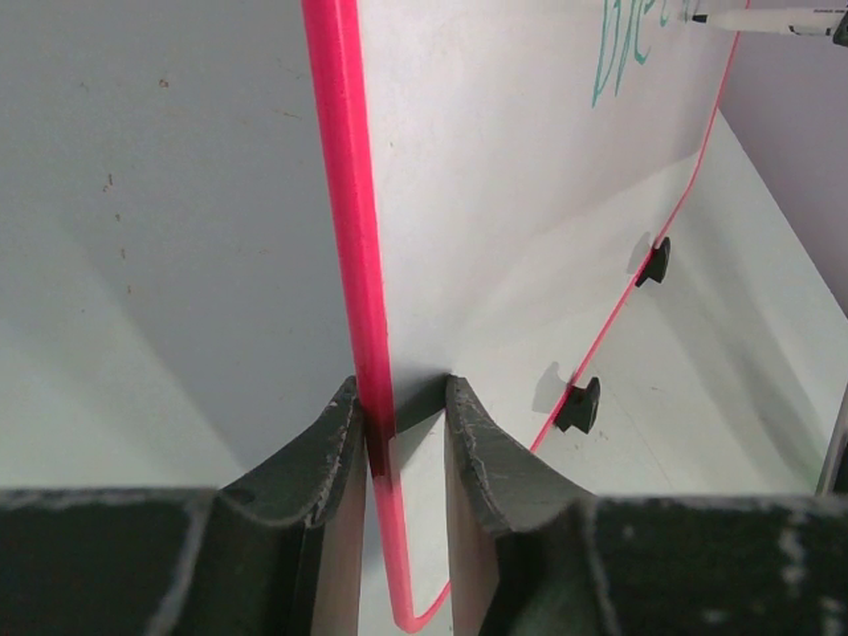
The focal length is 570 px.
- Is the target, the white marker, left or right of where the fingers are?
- right
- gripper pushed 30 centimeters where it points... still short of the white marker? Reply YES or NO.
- NO
